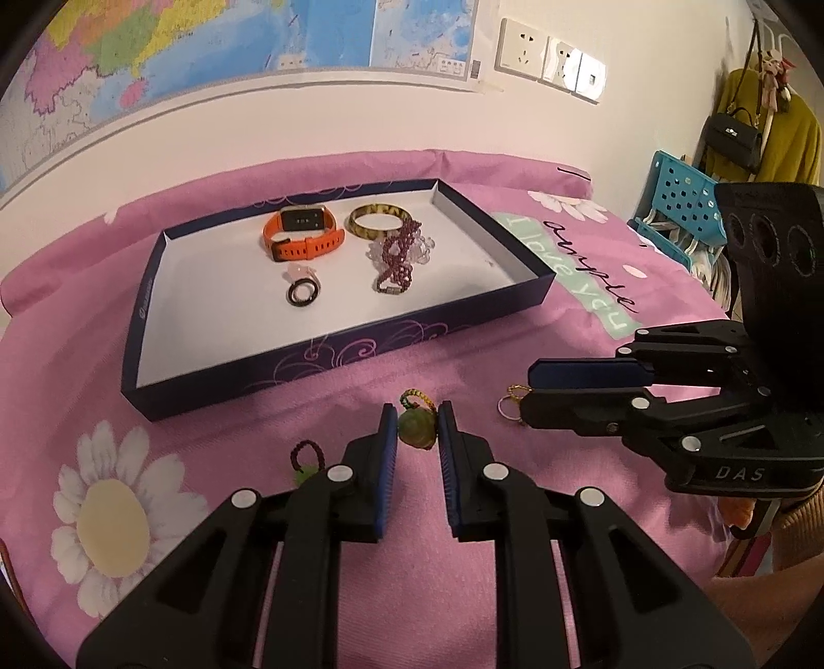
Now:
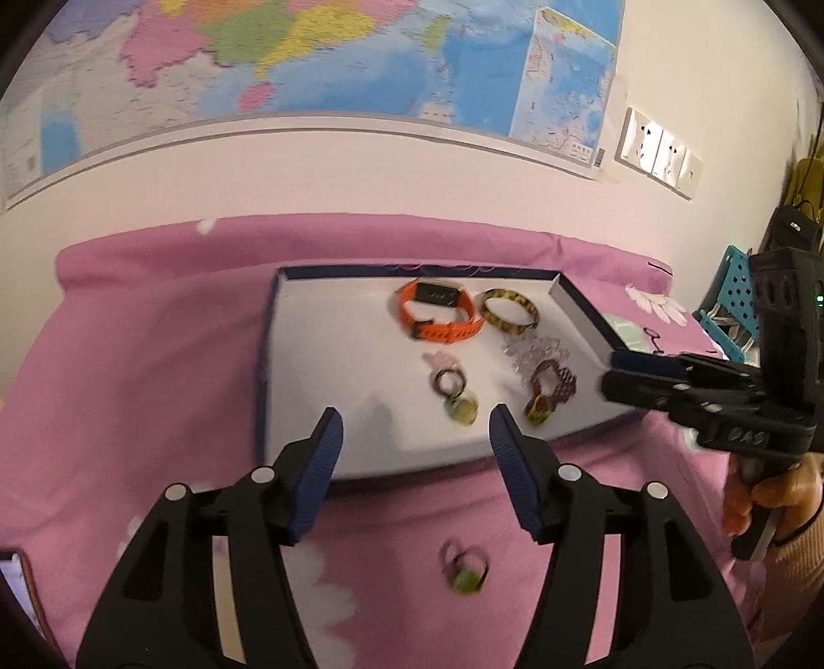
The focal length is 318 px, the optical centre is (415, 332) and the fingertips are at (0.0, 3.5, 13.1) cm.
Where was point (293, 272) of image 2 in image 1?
[174, 231]
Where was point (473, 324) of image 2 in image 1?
[331, 235]
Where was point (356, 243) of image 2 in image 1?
[237, 196]
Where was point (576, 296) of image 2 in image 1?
[454, 197]
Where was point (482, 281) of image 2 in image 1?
[352, 200]
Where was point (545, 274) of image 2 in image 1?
[422, 183]
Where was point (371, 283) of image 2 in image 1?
[244, 224]
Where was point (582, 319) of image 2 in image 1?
[465, 220]
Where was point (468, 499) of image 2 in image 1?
[315, 395]
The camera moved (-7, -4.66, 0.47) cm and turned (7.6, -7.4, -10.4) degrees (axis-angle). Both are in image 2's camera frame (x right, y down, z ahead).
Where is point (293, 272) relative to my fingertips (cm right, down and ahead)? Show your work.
In image 1: (174, 231)
Lens distortion: too large to triangulate
Depth by eye ≈ 25.5 cm
Right of the camera ≈ -10.4 cm
Down from the camera ≈ -5.2 cm
Offset = (right, down, depth) - fingertips = (-10.4, -5.2, 25.5) - (0.0, 3.5, 13.1) = (-10.4, -8.7, 12.4) cm
If I closed now, would that point be between the fingertips? no
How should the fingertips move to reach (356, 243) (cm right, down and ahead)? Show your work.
In image 1: (237, 196)
Lens distortion: too large to triangulate
Depth by eye ≈ 32.6 cm
Right of the camera ≈ -6.3 cm
Down from the camera ≈ -9.5 cm
Offset = (right, down, depth) - fingertips = (-6.3, -9.5, 32.6) - (0.0, 3.5, 13.1) = (-6.3, -13.0, 19.5) cm
If I closed now, would that point be between the fingertips? no
